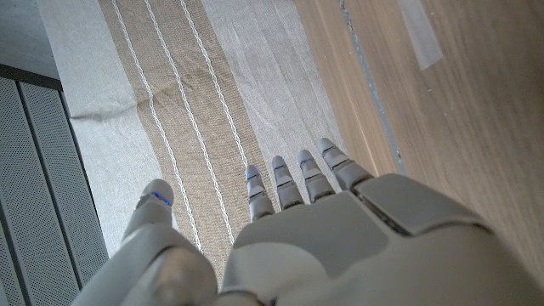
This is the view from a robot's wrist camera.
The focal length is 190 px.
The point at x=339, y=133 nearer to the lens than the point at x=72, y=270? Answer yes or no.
Yes
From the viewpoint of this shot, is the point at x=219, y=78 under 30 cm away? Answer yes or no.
No
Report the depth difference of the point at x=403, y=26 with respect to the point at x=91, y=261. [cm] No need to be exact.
-101 cm
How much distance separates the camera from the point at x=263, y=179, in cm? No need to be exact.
55 cm
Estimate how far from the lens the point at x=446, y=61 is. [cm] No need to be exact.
14 cm
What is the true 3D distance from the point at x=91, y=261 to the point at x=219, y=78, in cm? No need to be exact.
138 cm
